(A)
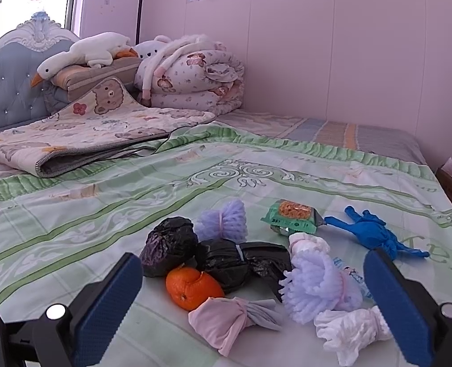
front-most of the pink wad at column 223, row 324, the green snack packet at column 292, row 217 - The pink wad.
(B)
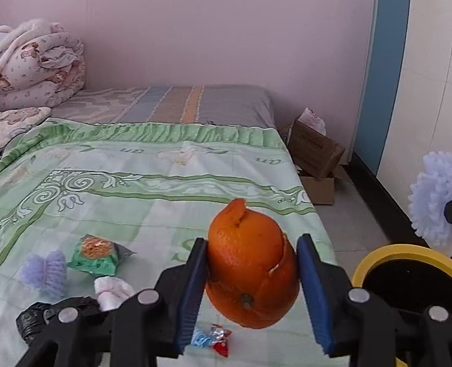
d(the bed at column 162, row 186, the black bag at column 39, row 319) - 15 in.
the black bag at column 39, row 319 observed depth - 9 in.
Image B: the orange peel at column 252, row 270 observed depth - 4 in.
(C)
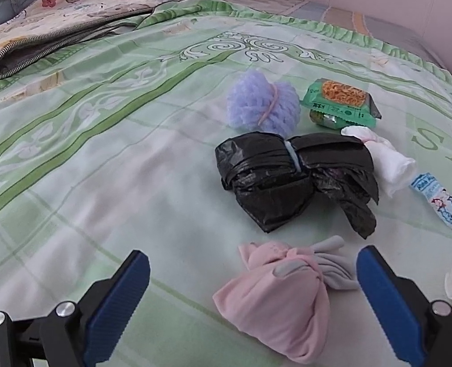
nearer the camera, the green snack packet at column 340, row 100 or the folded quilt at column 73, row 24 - The green snack packet.
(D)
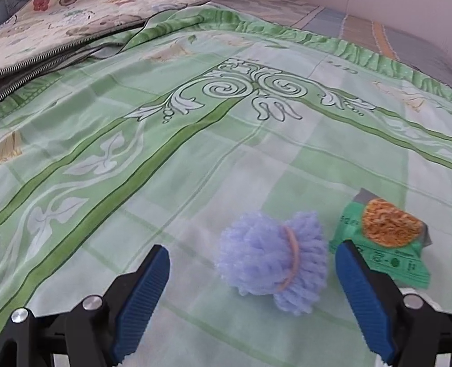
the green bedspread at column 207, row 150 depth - 10 in.
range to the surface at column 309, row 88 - 15 in.
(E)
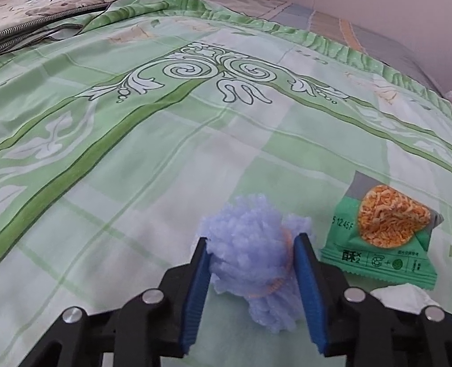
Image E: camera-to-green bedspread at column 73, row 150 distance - 8 in.
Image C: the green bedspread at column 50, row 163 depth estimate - 8 in.
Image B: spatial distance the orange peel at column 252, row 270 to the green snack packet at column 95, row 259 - 12 in.
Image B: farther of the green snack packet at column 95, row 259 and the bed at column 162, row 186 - The bed.
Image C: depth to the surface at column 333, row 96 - 10 in.
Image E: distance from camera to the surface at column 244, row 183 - 8 in.
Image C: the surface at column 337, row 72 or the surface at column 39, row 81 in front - The surface at column 39, row 81.
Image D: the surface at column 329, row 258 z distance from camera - 7 in.
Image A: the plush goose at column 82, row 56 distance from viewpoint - 57 in.
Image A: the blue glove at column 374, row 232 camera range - 13 in.
